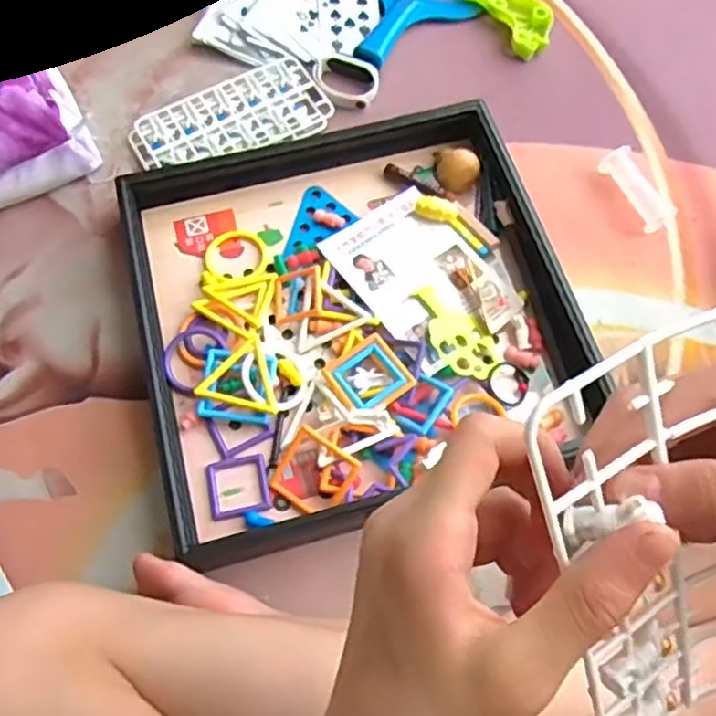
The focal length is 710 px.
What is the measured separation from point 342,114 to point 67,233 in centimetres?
24.8

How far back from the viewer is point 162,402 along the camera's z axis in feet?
1.539

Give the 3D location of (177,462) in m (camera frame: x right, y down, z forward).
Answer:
(-0.115, 0.067, 0.456)

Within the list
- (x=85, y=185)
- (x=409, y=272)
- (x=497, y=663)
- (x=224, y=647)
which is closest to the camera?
(x=497, y=663)

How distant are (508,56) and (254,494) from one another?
448 mm

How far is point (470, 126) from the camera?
1.877ft

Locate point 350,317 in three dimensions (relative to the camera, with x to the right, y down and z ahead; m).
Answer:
(-0.006, -0.029, 0.514)

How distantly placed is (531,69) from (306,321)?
1.055ft

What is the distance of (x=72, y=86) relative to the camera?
630 millimetres

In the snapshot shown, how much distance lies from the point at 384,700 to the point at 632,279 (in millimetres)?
432

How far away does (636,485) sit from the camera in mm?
199

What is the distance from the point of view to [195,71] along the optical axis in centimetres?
63.4

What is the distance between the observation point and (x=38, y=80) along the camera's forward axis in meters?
0.580

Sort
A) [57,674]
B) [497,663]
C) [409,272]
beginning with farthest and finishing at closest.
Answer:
[409,272], [57,674], [497,663]

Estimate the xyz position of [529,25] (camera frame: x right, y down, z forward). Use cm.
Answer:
(15.4, -30.0, 64.2)

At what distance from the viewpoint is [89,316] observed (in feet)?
1.747

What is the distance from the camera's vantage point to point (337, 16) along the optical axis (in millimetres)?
646

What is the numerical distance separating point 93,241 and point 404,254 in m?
0.244

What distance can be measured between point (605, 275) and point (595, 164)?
9.9 centimetres

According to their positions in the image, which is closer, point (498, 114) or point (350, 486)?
point (350, 486)

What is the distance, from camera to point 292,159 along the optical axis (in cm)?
56.7

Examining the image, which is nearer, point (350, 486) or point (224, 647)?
point (224, 647)

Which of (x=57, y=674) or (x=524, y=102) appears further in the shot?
(x=524, y=102)
